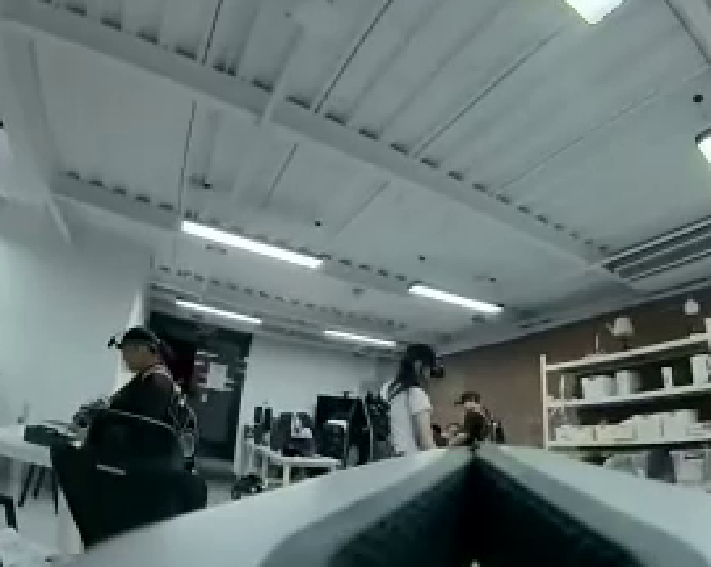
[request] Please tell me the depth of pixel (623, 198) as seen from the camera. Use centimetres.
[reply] Its depth is about 259.4 cm.
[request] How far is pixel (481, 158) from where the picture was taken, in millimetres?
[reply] Somewhere near 2538 mm.
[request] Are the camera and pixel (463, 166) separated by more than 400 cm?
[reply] no
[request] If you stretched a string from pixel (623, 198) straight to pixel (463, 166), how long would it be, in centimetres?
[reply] That's roughly 136.0 cm.
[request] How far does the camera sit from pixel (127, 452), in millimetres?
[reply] Maybe 1125 mm.
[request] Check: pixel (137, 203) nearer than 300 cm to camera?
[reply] no
